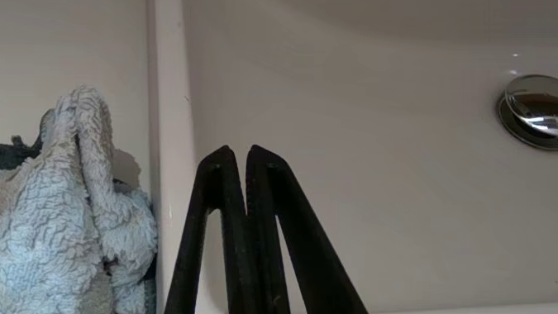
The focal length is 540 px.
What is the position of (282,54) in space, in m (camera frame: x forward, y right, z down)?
(0.432, 0.001, -0.080)

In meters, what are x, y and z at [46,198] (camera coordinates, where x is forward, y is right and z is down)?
(0.186, -0.085, 0.015)

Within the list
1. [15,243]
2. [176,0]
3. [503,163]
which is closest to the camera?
[15,243]

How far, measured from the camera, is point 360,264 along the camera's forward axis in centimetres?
32.0

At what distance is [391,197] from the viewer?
1.179ft

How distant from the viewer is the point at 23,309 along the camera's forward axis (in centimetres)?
18.1

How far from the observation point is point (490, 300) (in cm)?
32.1

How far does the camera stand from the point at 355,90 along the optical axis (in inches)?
16.84

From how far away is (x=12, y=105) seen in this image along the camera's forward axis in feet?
1.060

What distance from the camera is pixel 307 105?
405mm

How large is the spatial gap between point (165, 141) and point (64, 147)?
44 mm

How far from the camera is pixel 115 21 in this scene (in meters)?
0.392

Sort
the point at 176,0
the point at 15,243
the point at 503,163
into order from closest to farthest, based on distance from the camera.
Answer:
the point at 15,243, the point at 176,0, the point at 503,163

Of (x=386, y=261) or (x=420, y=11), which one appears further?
(x=420, y=11)

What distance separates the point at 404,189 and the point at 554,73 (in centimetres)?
19.9

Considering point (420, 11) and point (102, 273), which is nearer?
point (102, 273)

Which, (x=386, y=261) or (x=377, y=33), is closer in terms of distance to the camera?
(x=386, y=261)

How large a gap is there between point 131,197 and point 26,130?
13.5cm

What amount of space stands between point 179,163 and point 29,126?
5.78 inches

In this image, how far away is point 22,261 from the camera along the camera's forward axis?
180 millimetres

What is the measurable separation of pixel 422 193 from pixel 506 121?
0.105 meters

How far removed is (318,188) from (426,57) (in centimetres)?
17.9

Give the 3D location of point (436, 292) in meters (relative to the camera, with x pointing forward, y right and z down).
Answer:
(0.318, 0.087, 0.077)
